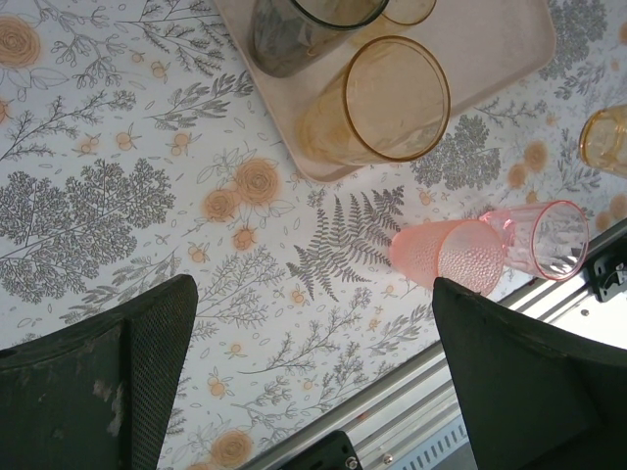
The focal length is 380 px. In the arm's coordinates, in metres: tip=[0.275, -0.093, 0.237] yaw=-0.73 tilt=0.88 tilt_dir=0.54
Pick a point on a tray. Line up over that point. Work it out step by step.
Tray: pixel (488, 43)
Spot straight below the gripper: (234, 246)
Offset right in the image ≈ 0.297 m
Offset up in the image ≈ 0.234 m
Image right, in the arm's axes = (cos(yaw), sin(yaw)) = (cos(-0.73), sin(-0.73)) = (0.745, -0.667)
Image up, in the arm's axes = (-sin(yaw), cos(yaw)) = (0.667, 0.745)
Move = offset right × image right + offset up × image up = 0.297 × (0.745, -0.667) + 0.234 × (0.667, 0.745) = (0.377, -0.024) m
Goal = tip + move = (0.275, -0.093) + (0.377, -0.024) = (0.652, -0.117) m
Length of the move = √(0.377² + (-0.024)²) = 0.378 m
Lined up to begin with (within 0.02 m)? 0.378 ≥ 0.02, so no
